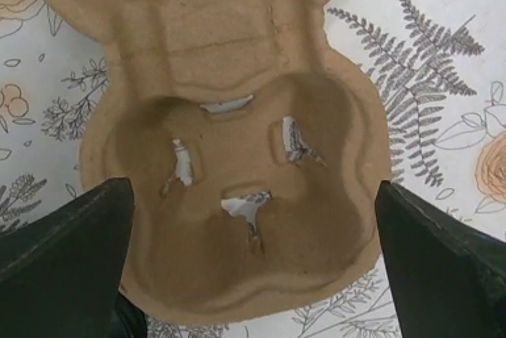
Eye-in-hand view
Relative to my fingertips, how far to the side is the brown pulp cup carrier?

Left 1.3 centimeters.

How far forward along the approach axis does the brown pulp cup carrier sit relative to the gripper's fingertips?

4.4 centimeters.

